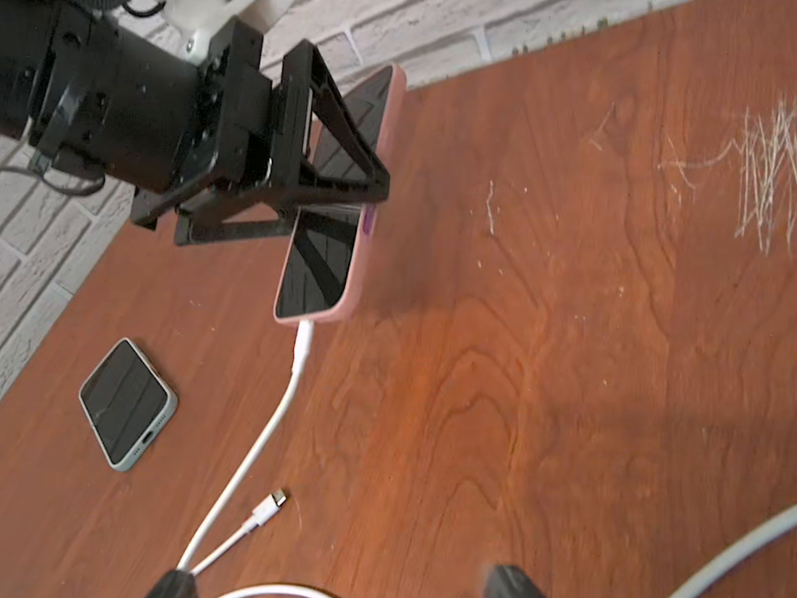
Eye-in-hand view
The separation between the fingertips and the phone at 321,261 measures 19.4 centimeters.
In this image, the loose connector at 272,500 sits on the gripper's left.
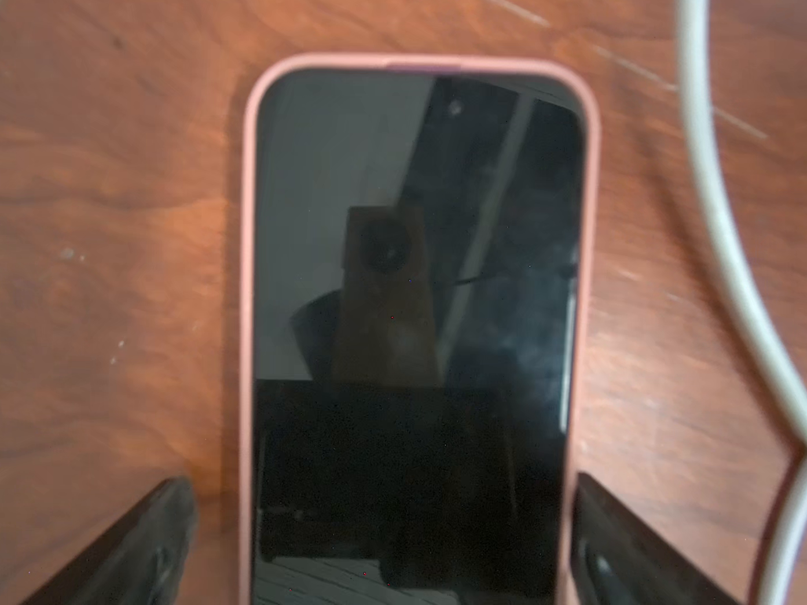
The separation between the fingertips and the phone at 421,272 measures 5.0 centimeters.
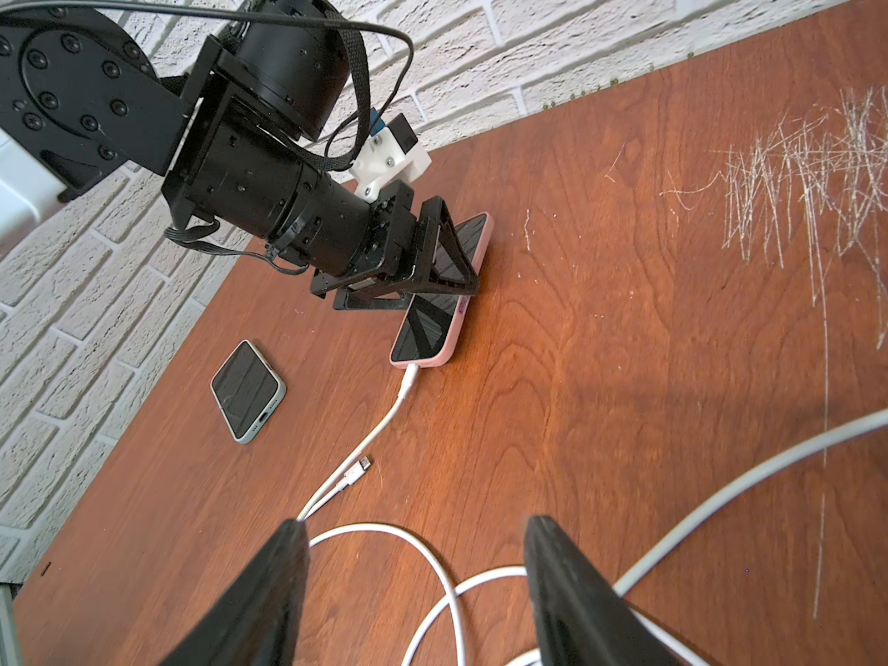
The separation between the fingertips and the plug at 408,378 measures 21.9 centimeters.
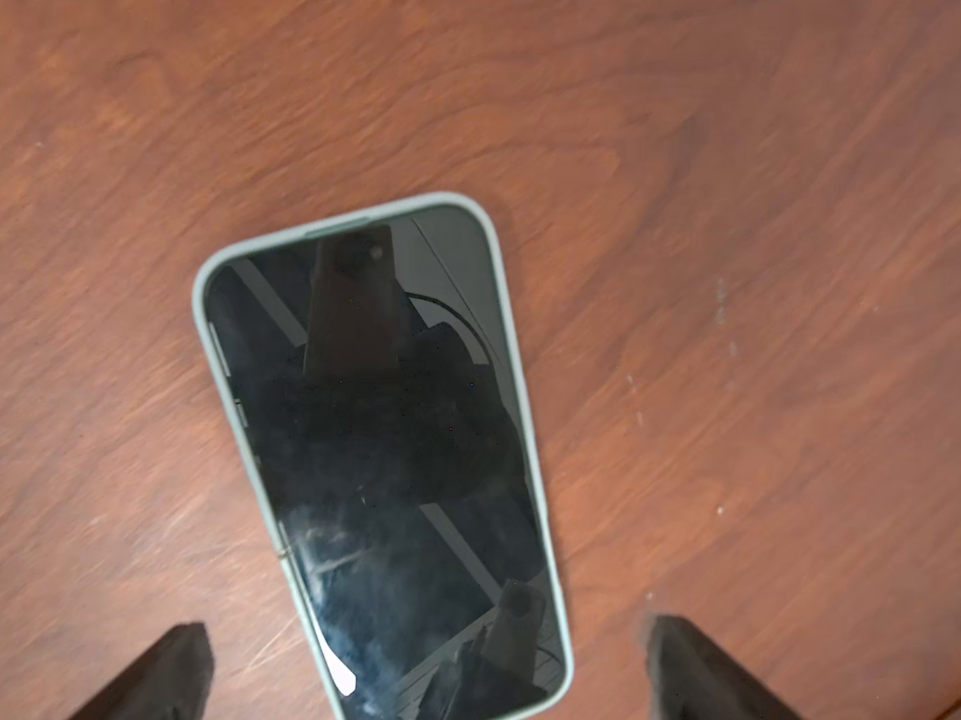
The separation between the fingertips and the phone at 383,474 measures 4.4 centimeters.
